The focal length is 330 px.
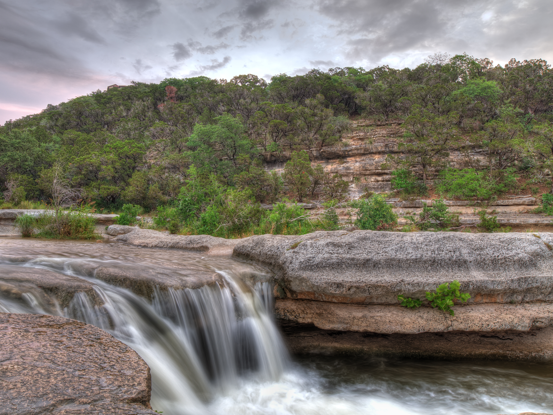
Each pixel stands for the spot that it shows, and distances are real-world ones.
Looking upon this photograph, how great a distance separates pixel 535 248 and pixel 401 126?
95.3 feet

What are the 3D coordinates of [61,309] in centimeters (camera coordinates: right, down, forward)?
(-265, 124, 395)

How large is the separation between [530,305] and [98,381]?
21.7 ft

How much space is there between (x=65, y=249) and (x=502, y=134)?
1245 inches

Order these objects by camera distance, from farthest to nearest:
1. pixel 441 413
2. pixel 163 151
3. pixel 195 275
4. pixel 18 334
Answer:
1. pixel 163 151
2. pixel 195 275
3. pixel 441 413
4. pixel 18 334

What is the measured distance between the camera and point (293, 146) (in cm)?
3611

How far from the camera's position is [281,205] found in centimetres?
1173

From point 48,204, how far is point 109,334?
24700mm

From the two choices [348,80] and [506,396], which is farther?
[348,80]

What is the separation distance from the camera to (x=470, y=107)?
118 ft

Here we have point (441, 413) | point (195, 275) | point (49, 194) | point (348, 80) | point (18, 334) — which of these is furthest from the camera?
point (348, 80)

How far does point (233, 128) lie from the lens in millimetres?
35223

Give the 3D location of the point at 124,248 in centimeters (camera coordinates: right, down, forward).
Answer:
(-398, 106, 842)

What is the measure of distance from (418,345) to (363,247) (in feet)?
6.16

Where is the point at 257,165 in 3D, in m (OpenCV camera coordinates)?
(-2.09, -4.36, 34.04)

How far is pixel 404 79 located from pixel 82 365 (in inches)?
2024

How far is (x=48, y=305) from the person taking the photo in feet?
12.6

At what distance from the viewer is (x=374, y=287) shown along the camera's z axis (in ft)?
18.3

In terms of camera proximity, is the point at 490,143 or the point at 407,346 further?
the point at 490,143

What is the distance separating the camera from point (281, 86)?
151 ft

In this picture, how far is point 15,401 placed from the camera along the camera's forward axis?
70.4 inches

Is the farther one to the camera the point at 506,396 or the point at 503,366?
the point at 503,366

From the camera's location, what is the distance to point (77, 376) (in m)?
2.18
